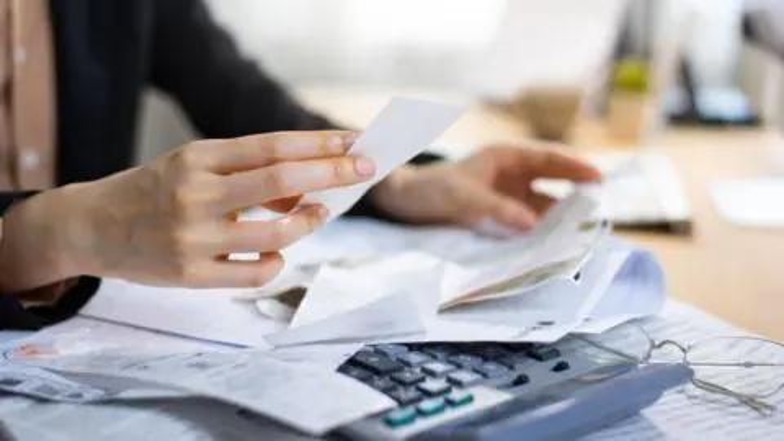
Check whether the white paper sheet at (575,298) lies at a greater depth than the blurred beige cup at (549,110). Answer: No.
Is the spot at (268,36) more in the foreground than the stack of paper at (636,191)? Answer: No.
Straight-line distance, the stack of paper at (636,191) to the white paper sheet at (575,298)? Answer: Roughly 40.4 centimetres.
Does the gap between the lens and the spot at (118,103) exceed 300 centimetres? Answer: No.
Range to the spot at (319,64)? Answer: Roughly 198.2 centimetres.
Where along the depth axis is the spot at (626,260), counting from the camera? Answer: Roughly 103.8 centimetres.
